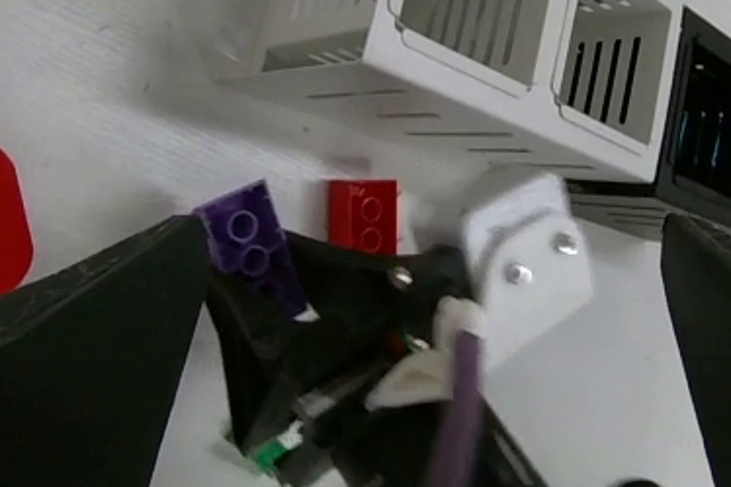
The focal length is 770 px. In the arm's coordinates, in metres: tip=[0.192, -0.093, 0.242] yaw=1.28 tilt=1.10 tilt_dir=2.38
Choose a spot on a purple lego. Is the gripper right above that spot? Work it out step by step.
Purple lego: at (243, 225)
Where the gripper would land: (80, 202)
Gap right in the image ≈ 0.051 m
Gap up in the image ≈ -0.011 m
Image right, in the arm's axes = (cos(yaw), sin(yaw)) = (cos(1.28), sin(1.28)) = (0.287, 0.958)
Image up, in the arm's axes = (-sin(yaw), cos(yaw)) = (-0.958, 0.287)
Move = gap right * image right + gap up * image up = 0.051 * (0.287, 0.958) + (-0.011) * (-0.958, 0.287) = (0.025, 0.046) m
Goal = tip + move = (0.192, -0.093) + (0.025, 0.046) = (0.217, -0.047) m
Distance to move = sqrt(0.025^2 + 0.046^2) = 0.052 m
Lined up (within 0.02 m)? 0.052 >= 0.02, so no
